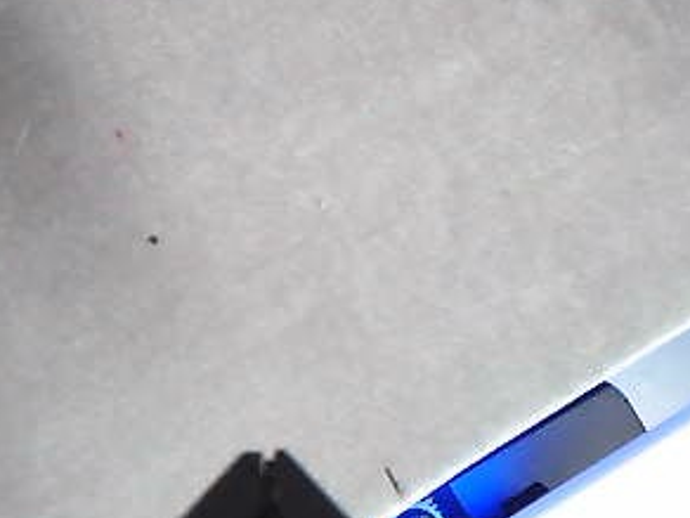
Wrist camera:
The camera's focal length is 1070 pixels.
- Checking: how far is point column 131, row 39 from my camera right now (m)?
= 0.350
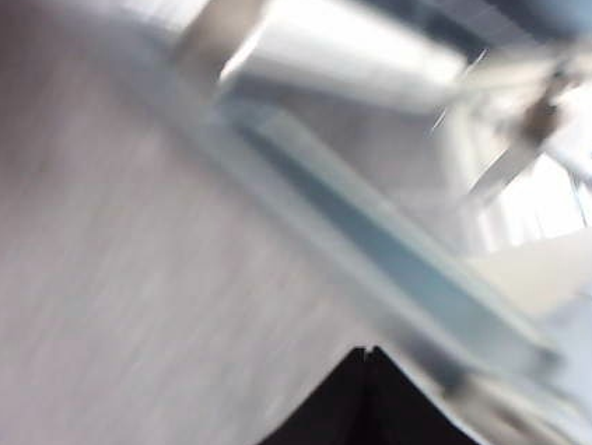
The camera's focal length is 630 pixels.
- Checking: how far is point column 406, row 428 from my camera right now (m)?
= 0.093
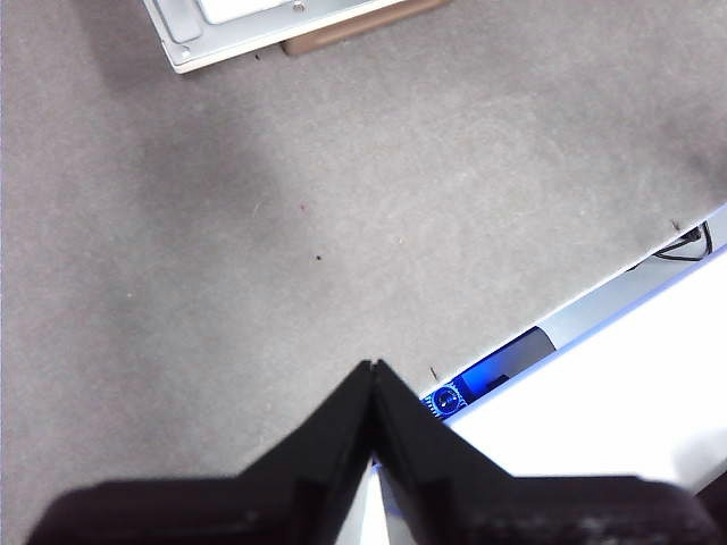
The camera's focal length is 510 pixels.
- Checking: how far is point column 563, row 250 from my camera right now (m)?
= 0.372
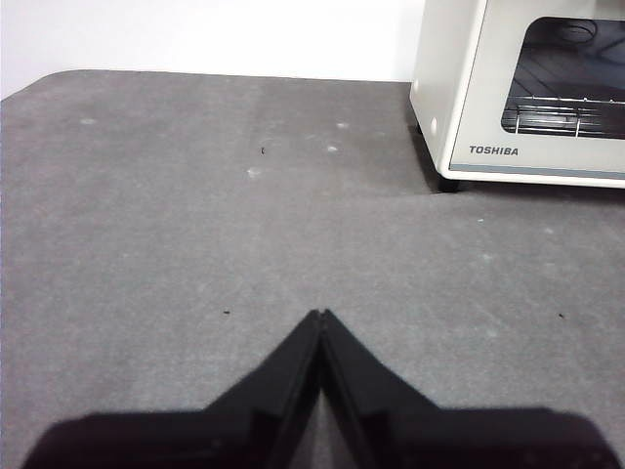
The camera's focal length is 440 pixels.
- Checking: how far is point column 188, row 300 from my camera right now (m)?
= 0.286
